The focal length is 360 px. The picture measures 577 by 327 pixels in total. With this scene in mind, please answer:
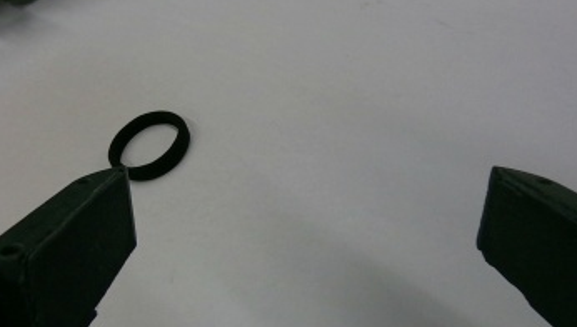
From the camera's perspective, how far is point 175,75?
0.244 m

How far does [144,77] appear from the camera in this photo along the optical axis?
0.247 m

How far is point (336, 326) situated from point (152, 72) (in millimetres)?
203

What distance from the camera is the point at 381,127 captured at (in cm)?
19.1

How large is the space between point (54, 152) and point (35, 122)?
40 millimetres

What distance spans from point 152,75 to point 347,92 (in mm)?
136

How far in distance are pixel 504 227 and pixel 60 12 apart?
0.398 m

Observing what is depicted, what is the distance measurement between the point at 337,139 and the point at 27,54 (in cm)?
27.7

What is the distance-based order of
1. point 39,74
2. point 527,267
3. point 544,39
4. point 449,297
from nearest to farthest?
point 527,267 → point 449,297 → point 544,39 → point 39,74

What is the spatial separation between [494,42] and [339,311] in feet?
0.610

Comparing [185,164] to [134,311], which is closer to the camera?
[134,311]

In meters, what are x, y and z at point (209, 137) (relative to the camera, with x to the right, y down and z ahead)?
(-0.045, -0.015, 0.203)

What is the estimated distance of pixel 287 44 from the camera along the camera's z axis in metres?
0.249

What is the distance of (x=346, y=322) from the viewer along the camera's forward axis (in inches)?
5.32

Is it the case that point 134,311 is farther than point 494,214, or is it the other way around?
point 134,311

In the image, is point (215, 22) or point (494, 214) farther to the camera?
point (215, 22)

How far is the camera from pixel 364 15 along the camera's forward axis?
257 mm

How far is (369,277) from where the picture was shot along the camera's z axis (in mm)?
144

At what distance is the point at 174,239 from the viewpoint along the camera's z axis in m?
0.165

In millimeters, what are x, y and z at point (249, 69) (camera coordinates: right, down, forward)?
(-26, -62, 237)

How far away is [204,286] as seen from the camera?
5.91 inches

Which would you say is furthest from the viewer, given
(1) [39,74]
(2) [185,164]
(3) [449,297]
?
(1) [39,74]

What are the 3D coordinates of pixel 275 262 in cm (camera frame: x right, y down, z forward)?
(-0.5, 4.1, 15.2)
